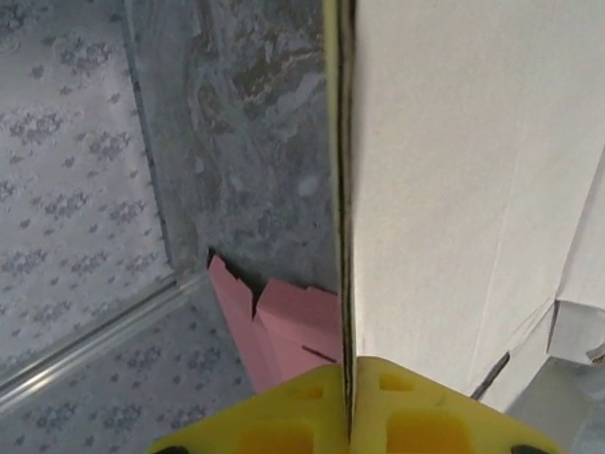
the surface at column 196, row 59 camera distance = 413 millimetres
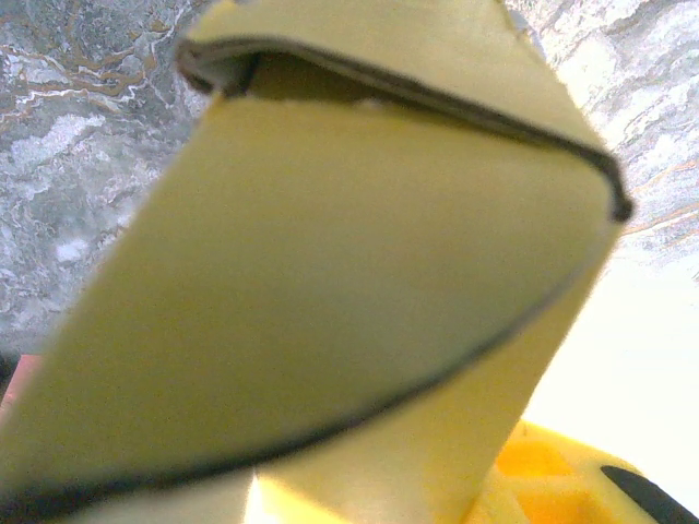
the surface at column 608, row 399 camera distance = 222 millimetres
